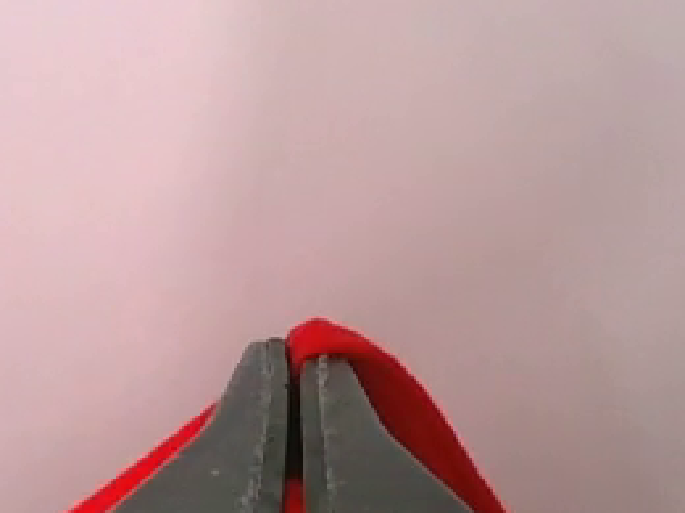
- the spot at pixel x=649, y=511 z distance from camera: 18.4in
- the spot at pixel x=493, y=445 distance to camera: 17.2in
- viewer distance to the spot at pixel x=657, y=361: 16.4in
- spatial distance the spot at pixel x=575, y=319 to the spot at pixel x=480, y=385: 1.9in
